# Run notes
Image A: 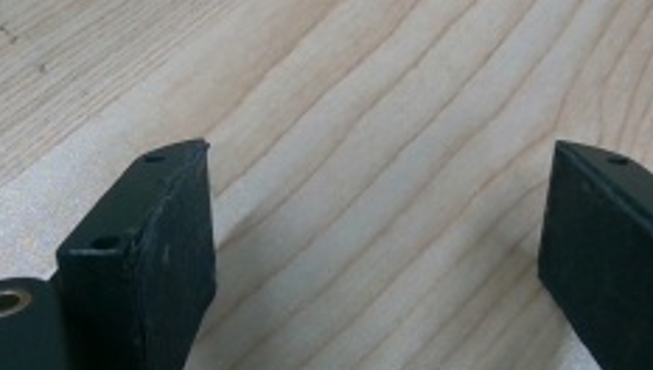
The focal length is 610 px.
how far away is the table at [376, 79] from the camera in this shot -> 126mm
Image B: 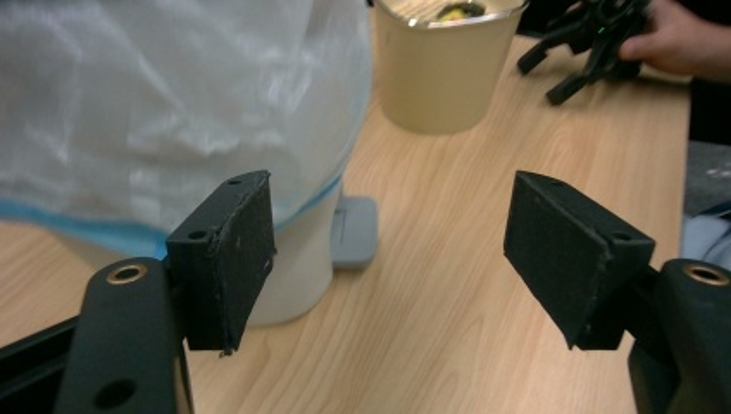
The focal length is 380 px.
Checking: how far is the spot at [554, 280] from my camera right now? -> 88mm
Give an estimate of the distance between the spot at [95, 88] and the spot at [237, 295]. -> 84mm
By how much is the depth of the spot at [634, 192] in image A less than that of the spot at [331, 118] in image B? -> 86mm
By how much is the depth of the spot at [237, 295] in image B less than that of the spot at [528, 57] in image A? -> 47mm
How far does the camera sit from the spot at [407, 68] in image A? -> 128mm
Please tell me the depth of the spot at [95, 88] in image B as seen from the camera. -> 113mm
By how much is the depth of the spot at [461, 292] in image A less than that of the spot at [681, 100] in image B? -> 354mm
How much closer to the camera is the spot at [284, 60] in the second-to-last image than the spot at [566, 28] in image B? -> 332mm
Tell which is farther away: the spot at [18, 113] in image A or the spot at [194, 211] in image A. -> the spot at [18, 113] in image A
